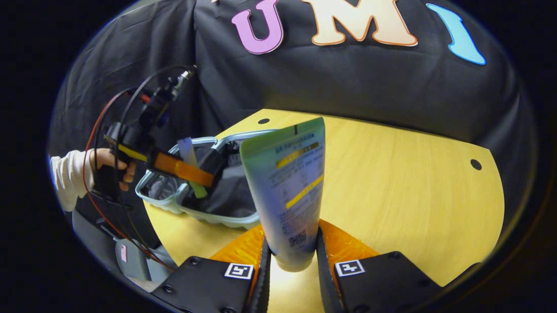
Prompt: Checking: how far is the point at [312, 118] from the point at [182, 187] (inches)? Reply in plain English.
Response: About 21.9 inches apart.

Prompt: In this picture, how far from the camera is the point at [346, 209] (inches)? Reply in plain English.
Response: I'd say 11.4 inches.

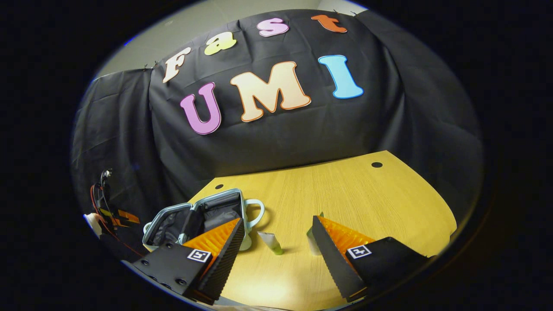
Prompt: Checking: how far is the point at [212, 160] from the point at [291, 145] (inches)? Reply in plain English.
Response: About 19.2 inches apart.

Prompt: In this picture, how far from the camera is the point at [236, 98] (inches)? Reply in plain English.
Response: I'd say 24.4 inches.

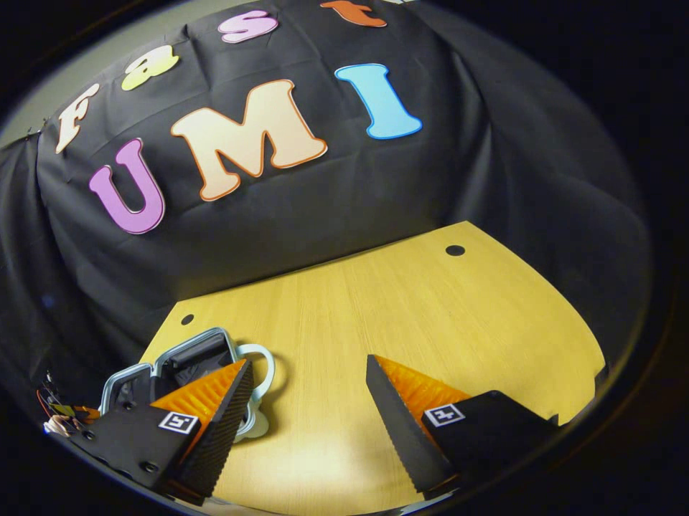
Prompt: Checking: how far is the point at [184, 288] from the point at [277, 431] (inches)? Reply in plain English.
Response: About 23.7 inches apart.

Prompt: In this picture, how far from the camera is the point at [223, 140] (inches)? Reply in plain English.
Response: I'd say 17.7 inches.

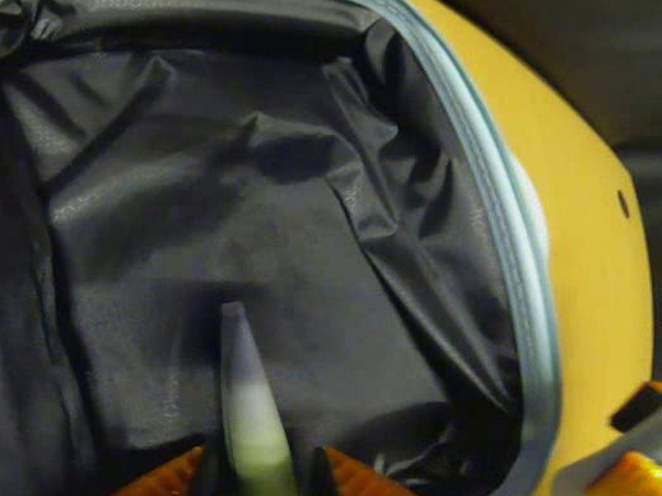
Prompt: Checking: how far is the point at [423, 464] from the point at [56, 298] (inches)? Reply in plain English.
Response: About 7.8 inches apart.

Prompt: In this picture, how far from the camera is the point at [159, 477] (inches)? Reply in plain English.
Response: I'd say 3.8 inches.

